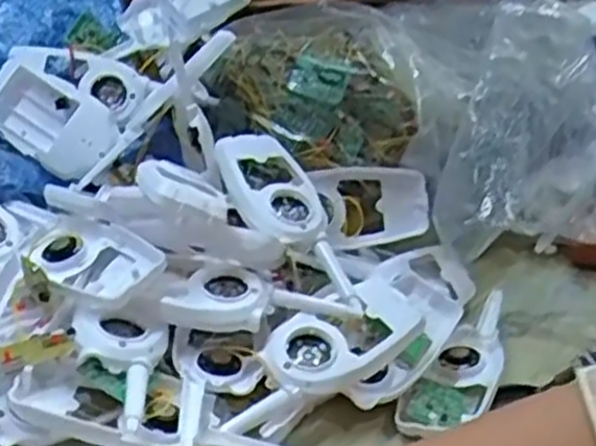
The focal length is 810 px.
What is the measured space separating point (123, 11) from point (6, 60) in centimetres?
12.3

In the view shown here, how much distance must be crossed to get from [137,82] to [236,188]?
0.485 feet

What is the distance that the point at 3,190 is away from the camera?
58.9 cm

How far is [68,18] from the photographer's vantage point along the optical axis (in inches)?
26.64

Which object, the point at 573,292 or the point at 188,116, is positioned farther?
the point at 573,292

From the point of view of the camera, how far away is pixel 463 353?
556 mm

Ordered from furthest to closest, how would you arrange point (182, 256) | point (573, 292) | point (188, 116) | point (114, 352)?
point (573, 292) > point (188, 116) > point (182, 256) > point (114, 352)

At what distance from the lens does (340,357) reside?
494 millimetres

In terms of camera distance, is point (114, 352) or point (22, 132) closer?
point (114, 352)

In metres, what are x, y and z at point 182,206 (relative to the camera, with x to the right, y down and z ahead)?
(-0.070, -0.010, 0.487)

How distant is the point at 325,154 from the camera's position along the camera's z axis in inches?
24.38

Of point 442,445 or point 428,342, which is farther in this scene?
point 428,342

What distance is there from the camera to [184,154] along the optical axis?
634 millimetres

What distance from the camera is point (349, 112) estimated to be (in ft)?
2.00

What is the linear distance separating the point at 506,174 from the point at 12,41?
40.1 cm

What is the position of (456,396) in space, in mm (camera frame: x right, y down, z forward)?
(102, 112, 527)

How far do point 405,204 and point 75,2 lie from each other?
329 mm

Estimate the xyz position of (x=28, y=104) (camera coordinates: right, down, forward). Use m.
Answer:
(-0.208, -0.092, 0.620)

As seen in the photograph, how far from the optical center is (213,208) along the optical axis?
1.613 ft

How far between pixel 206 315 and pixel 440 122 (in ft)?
0.77

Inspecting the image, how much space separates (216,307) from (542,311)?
27.8 centimetres

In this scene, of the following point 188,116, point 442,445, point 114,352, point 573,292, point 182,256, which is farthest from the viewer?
point 573,292

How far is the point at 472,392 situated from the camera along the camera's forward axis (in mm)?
536
